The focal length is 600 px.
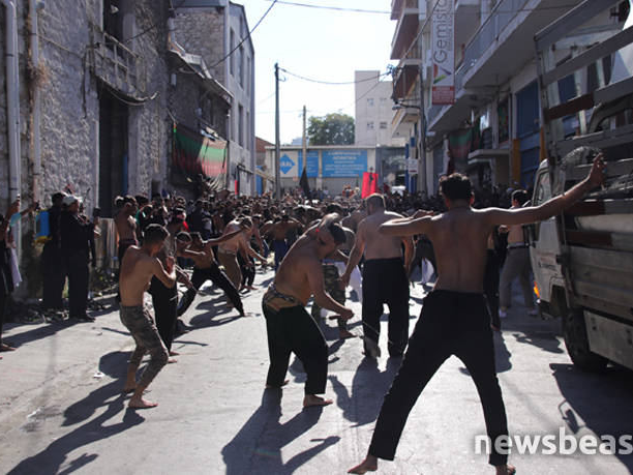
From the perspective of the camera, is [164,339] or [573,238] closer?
[573,238]

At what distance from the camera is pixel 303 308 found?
508 centimetres

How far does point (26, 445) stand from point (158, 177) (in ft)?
47.4

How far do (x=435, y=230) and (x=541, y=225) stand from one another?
3.88 meters

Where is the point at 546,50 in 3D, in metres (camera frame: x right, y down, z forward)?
(2.06, -1.67, 5.39)

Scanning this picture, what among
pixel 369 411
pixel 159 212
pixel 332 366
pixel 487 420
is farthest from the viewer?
pixel 159 212

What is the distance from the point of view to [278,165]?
105ft

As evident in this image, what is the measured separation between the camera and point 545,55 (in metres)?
5.41

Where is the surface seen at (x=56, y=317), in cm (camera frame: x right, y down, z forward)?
(-375, 115, 859)

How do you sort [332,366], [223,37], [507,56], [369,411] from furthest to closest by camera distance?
[223,37]
[507,56]
[332,366]
[369,411]

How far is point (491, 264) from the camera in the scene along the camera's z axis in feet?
26.3

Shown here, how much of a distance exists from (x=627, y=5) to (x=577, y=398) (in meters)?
3.94

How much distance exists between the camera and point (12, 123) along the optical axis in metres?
9.06

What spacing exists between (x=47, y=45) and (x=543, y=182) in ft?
29.4

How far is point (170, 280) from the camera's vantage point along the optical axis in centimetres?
537

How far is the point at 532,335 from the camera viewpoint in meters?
7.70

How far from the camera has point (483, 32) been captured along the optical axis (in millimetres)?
17863

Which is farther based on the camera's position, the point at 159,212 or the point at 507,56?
the point at 507,56

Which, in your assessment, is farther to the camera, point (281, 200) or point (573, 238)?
point (281, 200)

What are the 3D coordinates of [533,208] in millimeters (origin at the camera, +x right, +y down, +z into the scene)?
(1267, -169, 3523)

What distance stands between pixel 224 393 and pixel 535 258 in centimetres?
405

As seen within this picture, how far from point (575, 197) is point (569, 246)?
2.04m

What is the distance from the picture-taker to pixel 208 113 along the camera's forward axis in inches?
1005
